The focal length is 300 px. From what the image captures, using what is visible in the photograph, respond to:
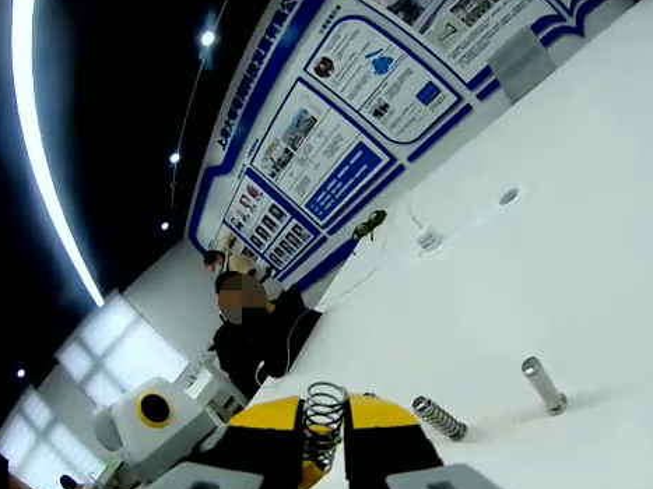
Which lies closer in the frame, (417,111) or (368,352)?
(368,352)

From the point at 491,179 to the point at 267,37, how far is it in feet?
7.845

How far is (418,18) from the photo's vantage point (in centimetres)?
149.6

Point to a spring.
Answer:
(323, 405)

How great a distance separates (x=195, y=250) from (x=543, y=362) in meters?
5.357

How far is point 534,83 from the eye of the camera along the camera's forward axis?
1.067 meters

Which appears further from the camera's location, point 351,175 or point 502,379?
point 351,175

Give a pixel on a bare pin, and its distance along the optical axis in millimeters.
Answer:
(544,386), 124 millimeters

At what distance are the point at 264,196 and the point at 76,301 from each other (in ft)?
11.135

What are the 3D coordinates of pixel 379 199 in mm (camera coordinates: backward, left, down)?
(-2642, -484, -417)

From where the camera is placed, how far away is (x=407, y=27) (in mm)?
1573

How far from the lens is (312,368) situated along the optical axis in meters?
0.562

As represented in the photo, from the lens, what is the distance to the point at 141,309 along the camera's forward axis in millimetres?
3977

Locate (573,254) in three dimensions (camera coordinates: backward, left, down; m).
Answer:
(-0.211, -0.241, 0.007)

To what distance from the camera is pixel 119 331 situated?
3.617 meters

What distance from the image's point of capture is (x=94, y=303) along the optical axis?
3.572m

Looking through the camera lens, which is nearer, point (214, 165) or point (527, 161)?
point (527, 161)

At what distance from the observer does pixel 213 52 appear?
224.3 cm

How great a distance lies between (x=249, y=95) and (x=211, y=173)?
1.303m
